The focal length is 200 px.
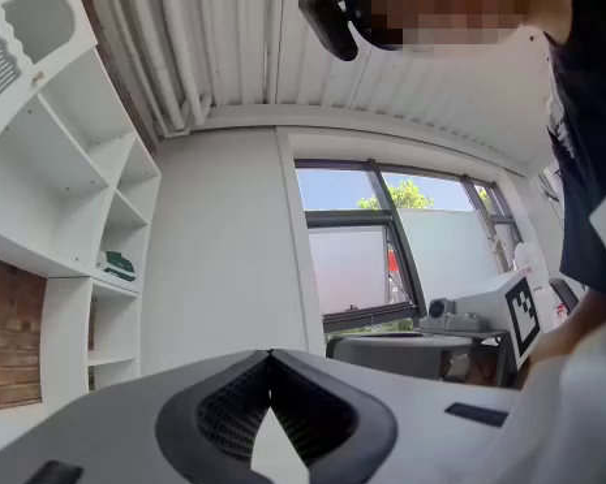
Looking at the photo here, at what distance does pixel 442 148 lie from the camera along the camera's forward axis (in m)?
2.303

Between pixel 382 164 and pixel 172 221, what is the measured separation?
2.383 m

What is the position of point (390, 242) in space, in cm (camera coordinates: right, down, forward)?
(85.2, 0.3, 188.6)

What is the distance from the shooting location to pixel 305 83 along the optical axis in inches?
66.04

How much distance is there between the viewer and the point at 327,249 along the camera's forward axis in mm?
1788

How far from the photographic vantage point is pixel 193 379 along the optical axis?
6.1 cm

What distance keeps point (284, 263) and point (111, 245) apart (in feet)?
3.151

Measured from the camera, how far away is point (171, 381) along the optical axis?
55 mm

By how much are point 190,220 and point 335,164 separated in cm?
167.7

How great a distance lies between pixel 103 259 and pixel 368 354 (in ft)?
2.663

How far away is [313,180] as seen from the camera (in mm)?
2046

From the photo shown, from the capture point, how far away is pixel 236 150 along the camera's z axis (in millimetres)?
1598

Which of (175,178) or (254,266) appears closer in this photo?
(254,266)

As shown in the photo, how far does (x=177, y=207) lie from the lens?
123.7cm

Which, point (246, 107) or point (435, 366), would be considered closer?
point (435, 366)

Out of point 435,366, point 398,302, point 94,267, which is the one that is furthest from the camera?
point 398,302

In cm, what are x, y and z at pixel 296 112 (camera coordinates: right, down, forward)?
(-2.9, -130.1, 178.5)
